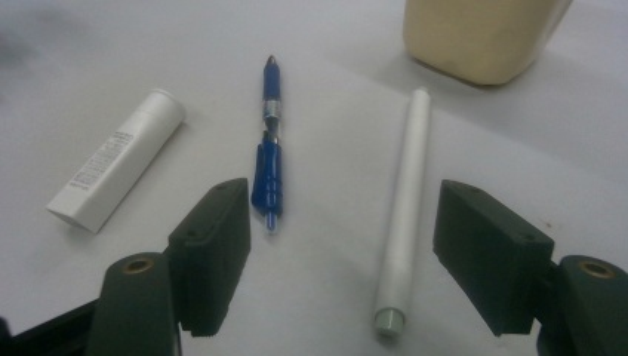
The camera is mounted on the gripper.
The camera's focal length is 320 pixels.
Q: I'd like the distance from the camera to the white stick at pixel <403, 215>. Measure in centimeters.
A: 16 centimeters
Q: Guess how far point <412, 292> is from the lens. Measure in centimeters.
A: 14 centimeters
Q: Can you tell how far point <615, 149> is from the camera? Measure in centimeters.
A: 18 centimeters
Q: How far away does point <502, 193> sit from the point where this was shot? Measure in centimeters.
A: 16 centimeters
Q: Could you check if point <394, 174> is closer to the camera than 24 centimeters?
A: yes
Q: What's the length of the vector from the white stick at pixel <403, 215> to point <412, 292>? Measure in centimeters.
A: 4 centimeters
